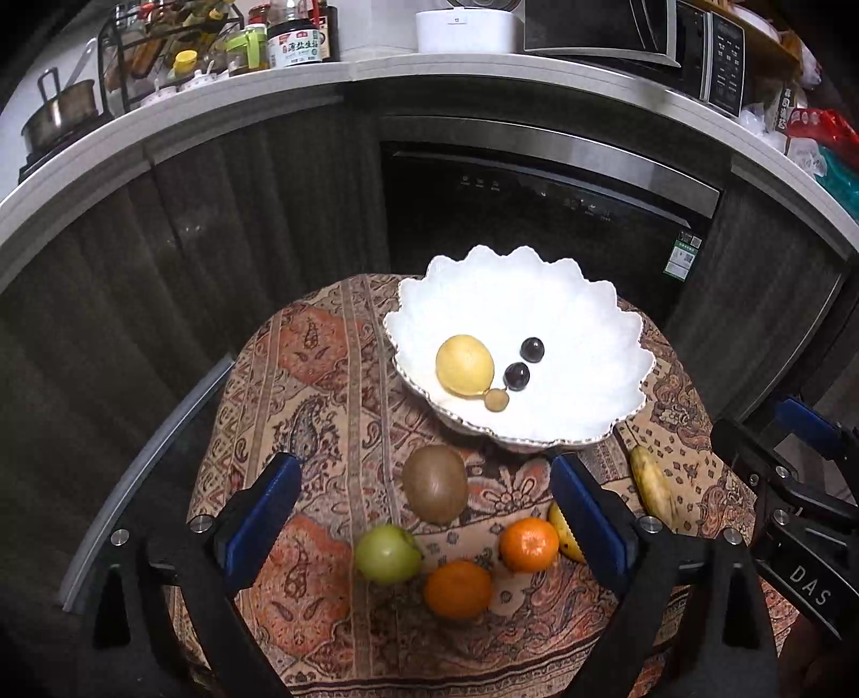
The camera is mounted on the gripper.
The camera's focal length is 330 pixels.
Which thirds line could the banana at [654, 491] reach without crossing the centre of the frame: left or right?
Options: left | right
right
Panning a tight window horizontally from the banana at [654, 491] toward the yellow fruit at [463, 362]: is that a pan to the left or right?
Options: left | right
left
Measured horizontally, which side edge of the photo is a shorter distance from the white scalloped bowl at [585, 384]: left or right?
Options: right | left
right
